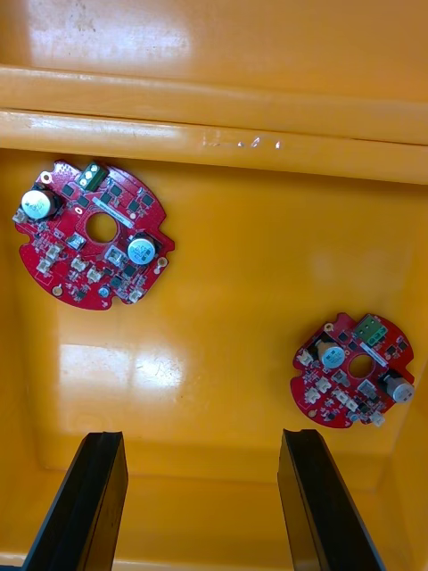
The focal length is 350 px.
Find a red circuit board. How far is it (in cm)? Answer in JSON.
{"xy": [387, 348], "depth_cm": 24.7}
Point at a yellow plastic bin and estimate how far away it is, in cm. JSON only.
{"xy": [238, 129], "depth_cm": 14.0}
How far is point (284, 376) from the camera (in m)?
0.263
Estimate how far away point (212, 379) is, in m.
0.265
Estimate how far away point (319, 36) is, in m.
0.181
